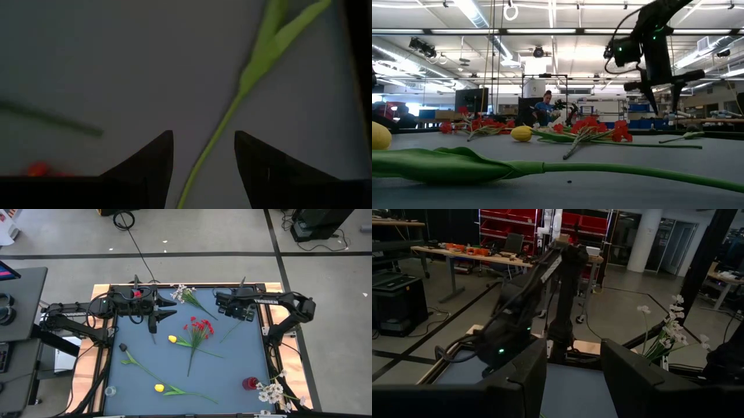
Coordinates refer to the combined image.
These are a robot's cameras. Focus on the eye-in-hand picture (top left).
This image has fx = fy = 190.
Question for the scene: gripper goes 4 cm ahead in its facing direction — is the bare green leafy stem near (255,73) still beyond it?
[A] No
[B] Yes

B

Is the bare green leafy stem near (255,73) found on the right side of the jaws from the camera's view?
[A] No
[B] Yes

B

